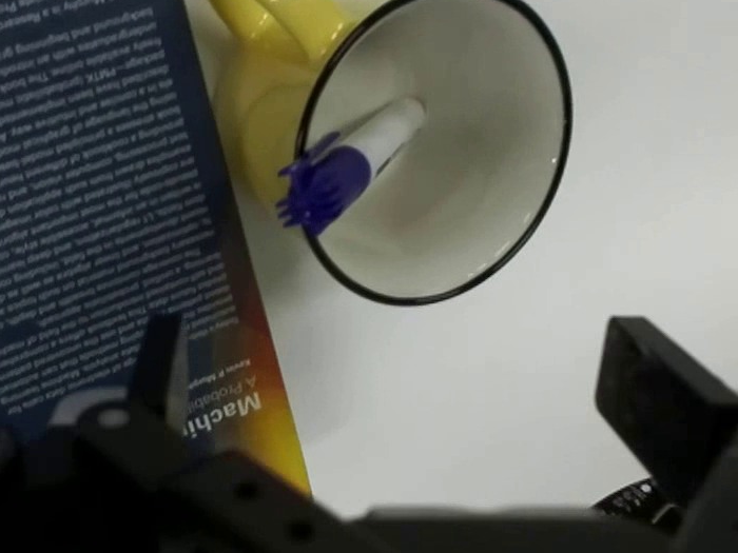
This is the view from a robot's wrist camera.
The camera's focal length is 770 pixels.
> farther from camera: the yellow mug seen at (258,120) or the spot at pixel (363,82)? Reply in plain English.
Between the yellow mug seen at (258,120) and the spot at pixel (363,82), the greater distance from the camera belongs to the spot at pixel (363,82).
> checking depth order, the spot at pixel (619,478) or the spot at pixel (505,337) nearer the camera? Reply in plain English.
Weighing the spot at pixel (619,478) against the spot at pixel (505,337) for camera distance, the nearer is the spot at pixel (505,337).
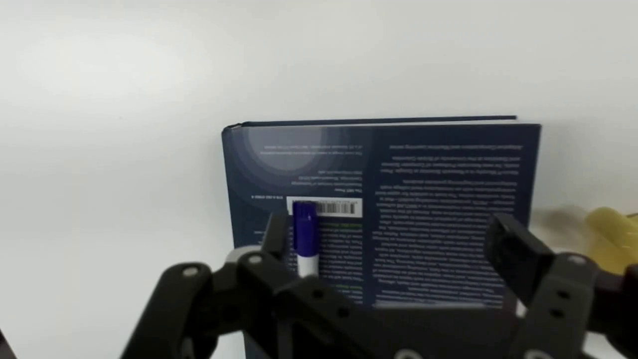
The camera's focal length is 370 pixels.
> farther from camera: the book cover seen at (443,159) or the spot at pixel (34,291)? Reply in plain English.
Between the book cover seen at (443,159) and the spot at pixel (34,291), the greater distance from the camera belongs to the spot at pixel (34,291).
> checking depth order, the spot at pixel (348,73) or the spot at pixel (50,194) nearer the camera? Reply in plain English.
Weighing the spot at pixel (348,73) against the spot at pixel (50,194) for camera distance, the nearer is the spot at pixel (348,73).
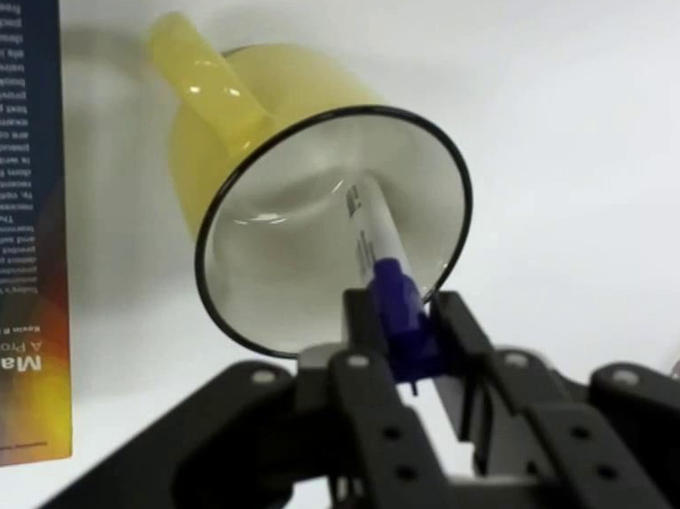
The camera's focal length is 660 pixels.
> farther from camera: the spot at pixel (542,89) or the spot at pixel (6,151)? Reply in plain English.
Between the spot at pixel (542,89) and the spot at pixel (6,151), the greater distance from the camera belongs to the spot at pixel (542,89).
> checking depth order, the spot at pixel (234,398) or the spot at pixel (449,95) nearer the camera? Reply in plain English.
Weighing the spot at pixel (234,398) against the spot at pixel (449,95) for camera distance, the nearer is the spot at pixel (234,398).
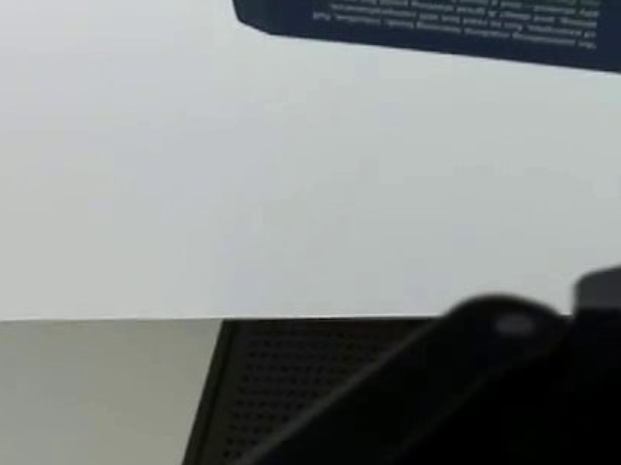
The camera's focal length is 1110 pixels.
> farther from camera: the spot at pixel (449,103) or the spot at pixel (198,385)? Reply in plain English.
Between the spot at pixel (449,103) and the spot at pixel (198,385), the greater distance from the camera belongs to the spot at pixel (198,385).
